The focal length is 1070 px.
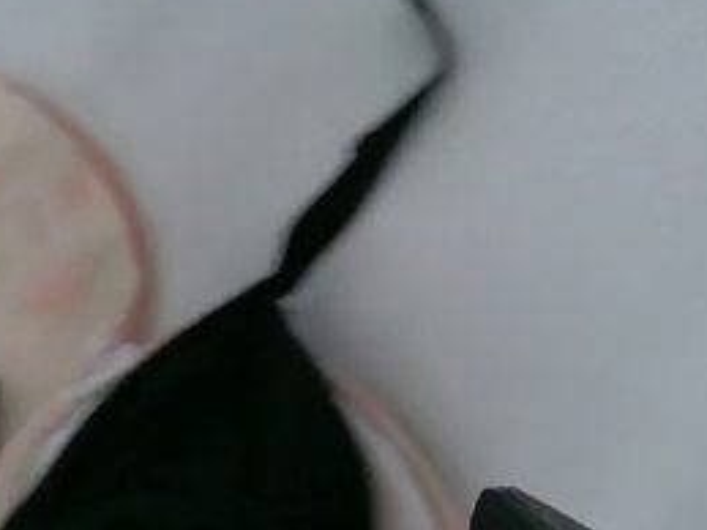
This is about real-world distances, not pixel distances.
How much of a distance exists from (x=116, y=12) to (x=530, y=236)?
0.652 ft

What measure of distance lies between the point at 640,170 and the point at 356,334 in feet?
0.391

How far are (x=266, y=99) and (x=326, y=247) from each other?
6.9 centimetres

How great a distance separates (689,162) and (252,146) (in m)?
0.162

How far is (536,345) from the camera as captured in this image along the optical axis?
1.312ft

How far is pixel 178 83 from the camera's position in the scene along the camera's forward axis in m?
0.446

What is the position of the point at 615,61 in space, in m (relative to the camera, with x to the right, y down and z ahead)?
(0.096, -0.075, 0.431)

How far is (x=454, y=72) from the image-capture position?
1.428 ft

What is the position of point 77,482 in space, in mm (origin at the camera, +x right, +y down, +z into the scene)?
(-95, 75, 356)

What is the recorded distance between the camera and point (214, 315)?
1.241 feet

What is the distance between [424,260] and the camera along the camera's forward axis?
1.356 feet

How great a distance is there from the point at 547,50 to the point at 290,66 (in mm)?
99

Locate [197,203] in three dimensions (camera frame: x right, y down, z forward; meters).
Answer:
(-0.063, -0.024, 0.429)

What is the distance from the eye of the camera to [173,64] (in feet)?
1.474

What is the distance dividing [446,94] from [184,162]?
0.348 feet

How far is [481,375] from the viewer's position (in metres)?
0.398

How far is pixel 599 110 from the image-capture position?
425 millimetres

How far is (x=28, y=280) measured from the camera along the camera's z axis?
421mm
